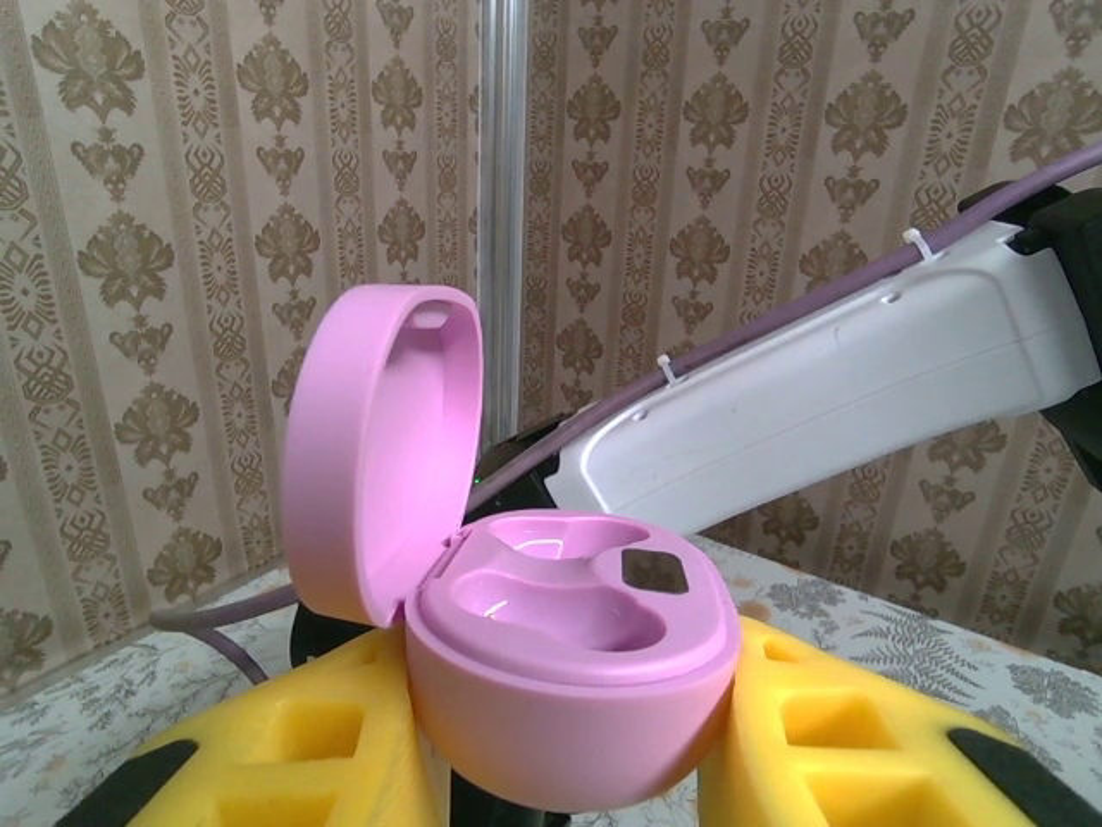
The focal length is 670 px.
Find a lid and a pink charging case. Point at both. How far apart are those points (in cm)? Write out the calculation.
Lid: at (422, 412), depth ≈ 10.5 cm
Pink charging case: at (553, 667), depth ≈ 6.3 cm
Offset in the image plane ≈ 3.2 cm
Depth offset = 10.5 - 6.3 = 4.2 cm
Total distance = sqrt(offset in the image plane^2 + depth offset^2) = sqrt(3.2^2 + 4.2^2) = 5.3 cm
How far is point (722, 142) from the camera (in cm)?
66.8
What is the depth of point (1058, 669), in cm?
55.6
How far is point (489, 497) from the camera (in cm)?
25.7
